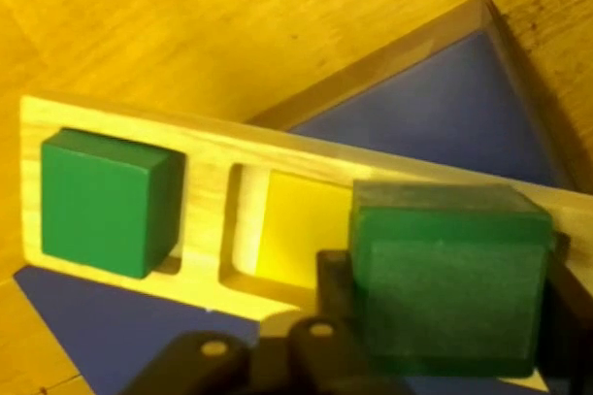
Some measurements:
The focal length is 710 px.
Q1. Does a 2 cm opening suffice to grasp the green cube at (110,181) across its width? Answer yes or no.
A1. no

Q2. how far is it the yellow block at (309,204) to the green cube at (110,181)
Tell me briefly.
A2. They're about 5.2 cm apart.

